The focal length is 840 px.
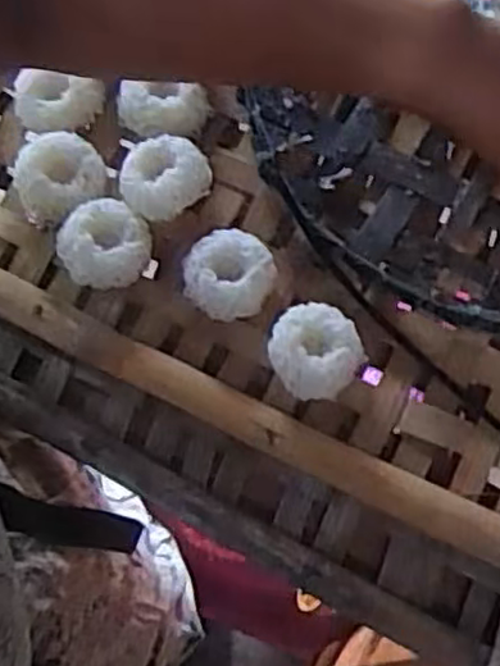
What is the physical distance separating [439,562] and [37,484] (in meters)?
0.25

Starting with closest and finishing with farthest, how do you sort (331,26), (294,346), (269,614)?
(331,26) → (294,346) → (269,614)

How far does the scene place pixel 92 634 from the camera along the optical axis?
547 mm

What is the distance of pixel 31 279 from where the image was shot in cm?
51.7

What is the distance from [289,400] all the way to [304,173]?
13.8 cm

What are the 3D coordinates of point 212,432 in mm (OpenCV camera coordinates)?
(-22, 59, 503)

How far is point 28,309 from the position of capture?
500mm

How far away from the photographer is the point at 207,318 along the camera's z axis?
0.50 meters

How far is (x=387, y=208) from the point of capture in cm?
50.8

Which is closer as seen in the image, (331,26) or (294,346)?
(331,26)

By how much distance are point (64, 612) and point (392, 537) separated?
194 millimetres

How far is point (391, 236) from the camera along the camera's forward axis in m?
0.50

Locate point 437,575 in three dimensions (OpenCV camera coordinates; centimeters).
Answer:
(10.6, 13.7, 47.4)

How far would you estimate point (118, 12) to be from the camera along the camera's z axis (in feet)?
1.23

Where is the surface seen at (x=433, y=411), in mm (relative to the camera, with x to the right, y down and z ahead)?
(105, 45, 480)

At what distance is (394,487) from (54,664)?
22.0 centimetres

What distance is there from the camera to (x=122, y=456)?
1.602 feet

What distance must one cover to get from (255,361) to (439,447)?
0.12 m

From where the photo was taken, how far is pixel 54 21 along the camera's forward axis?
1.205 ft

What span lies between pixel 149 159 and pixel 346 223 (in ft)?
0.40

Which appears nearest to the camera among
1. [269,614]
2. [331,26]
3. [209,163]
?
[331,26]

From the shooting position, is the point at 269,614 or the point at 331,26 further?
the point at 269,614
